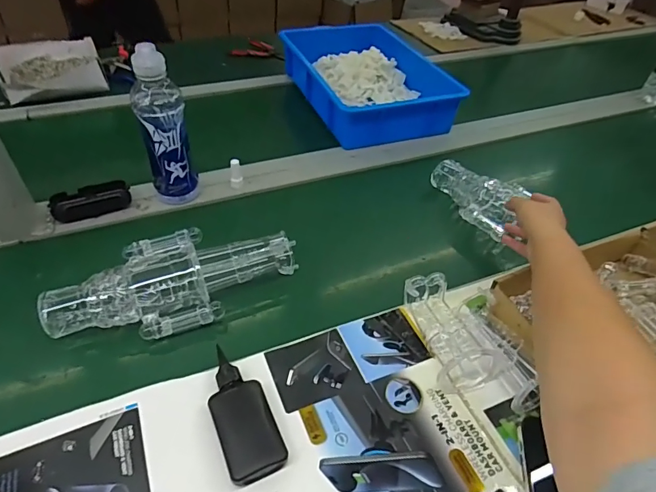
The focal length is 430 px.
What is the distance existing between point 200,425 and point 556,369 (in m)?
0.32

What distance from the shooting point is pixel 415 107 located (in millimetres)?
820

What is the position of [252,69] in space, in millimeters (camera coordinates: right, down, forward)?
(-193, -451, 1103)

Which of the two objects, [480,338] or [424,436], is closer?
[424,436]

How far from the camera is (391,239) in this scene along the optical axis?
2.317ft

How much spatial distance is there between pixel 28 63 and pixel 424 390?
1.05 meters

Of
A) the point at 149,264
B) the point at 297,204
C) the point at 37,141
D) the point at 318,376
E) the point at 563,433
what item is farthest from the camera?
the point at 37,141

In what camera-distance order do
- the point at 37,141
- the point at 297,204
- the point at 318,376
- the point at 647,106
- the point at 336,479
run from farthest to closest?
the point at 647,106, the point at 37,141, the point at 297,204, the point at 318,376, the point at 336,479

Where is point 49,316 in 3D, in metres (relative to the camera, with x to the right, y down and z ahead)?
(-0.311, 0.079, 0.482)

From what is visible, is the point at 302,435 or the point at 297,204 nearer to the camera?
the point at 302,435

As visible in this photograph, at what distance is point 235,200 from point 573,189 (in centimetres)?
87.8

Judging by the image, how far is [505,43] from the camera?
1.32 meters

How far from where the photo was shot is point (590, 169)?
1.11 meters

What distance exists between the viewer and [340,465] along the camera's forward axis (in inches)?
16.51

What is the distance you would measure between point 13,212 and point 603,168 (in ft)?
4.10

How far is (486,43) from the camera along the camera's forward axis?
133.1 centimetres

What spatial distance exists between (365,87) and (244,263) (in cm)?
58.2

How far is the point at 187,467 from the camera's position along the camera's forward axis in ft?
1.31

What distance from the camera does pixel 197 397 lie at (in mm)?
443

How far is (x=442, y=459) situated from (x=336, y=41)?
96.1 cm

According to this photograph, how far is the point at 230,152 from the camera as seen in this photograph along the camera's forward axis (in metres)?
1.00

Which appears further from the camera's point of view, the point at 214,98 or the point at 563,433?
the point at 214,98

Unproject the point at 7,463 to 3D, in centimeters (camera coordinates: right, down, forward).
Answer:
(-29.6, 20.2, 40.0)
